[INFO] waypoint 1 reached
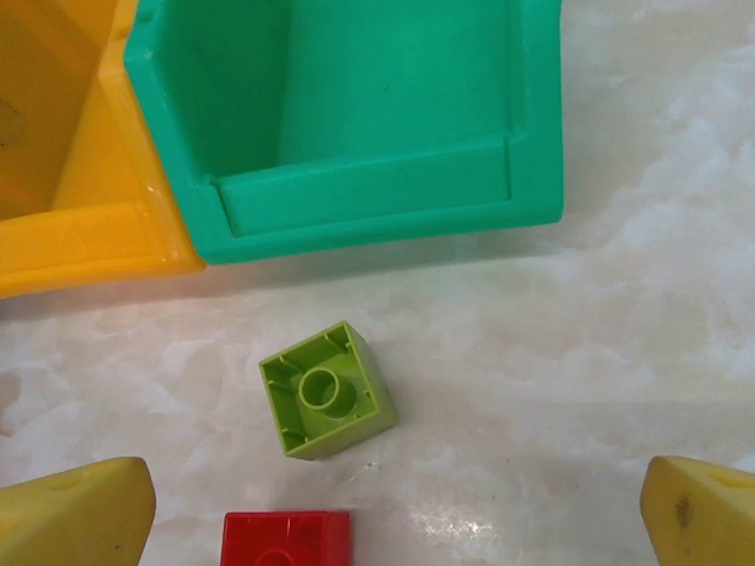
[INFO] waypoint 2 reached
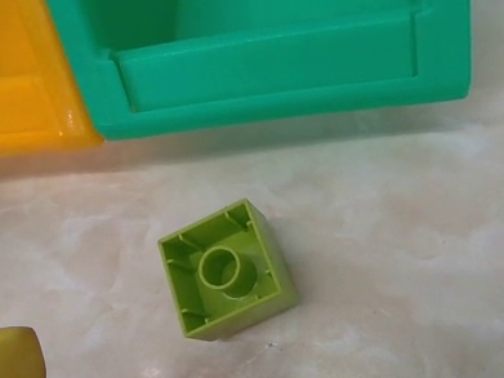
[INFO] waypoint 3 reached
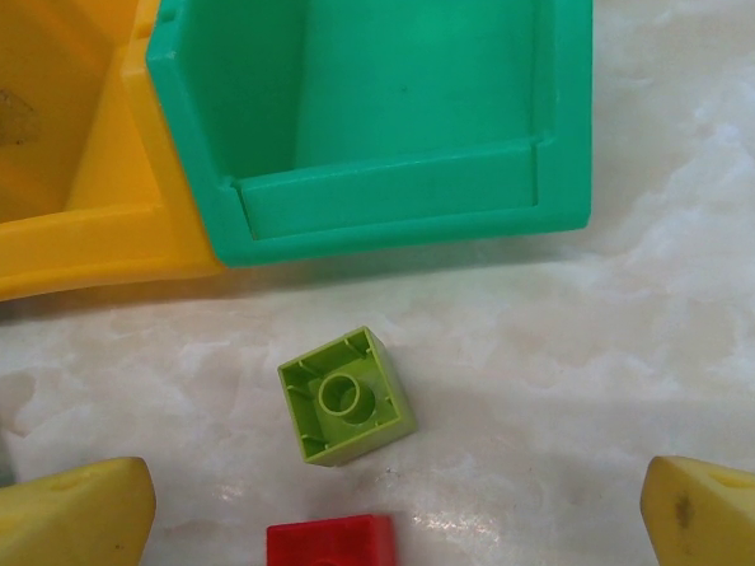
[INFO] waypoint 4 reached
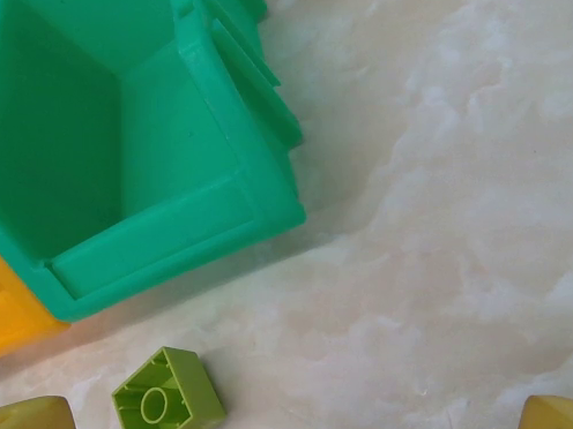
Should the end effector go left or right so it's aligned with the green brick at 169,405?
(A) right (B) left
B
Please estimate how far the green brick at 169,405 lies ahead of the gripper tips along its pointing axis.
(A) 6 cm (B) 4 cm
A
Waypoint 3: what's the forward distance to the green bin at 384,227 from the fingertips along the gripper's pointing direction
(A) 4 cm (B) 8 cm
B
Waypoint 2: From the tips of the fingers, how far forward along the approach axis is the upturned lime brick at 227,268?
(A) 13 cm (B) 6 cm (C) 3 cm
B
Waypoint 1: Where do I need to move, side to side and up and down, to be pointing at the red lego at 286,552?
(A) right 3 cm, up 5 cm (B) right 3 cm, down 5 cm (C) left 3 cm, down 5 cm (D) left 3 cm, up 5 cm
C
